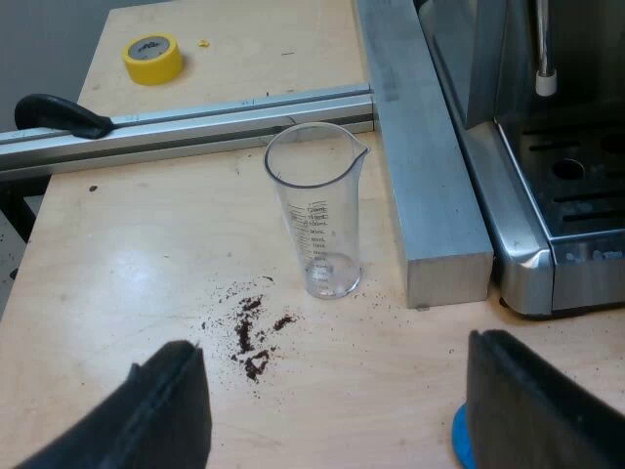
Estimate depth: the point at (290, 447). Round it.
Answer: About 0.34 m.
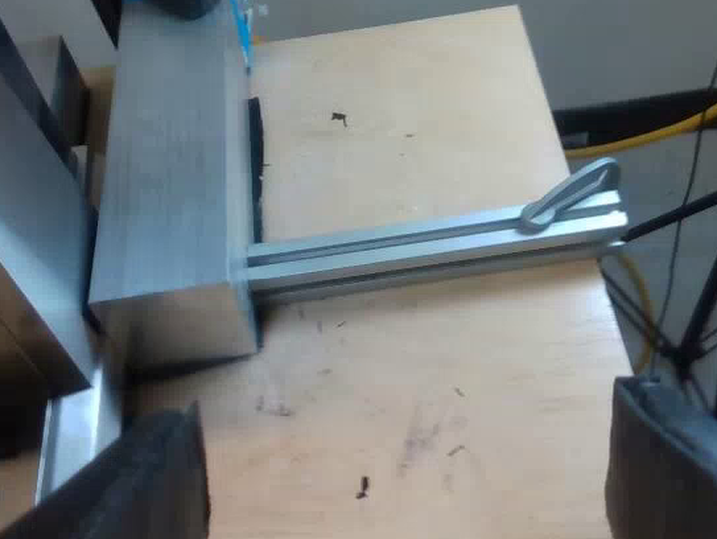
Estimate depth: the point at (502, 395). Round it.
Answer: About 0.47 m.
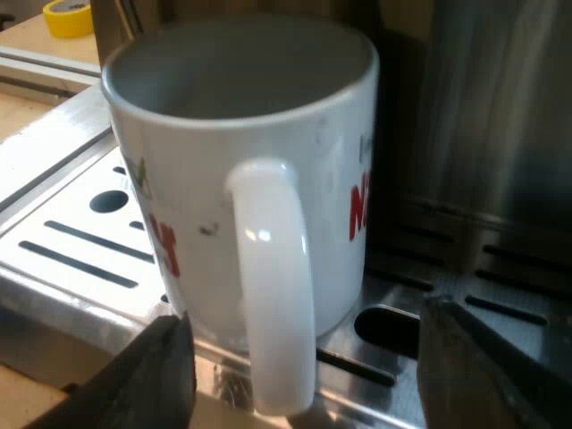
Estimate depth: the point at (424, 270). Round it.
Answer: About 0.23 m.
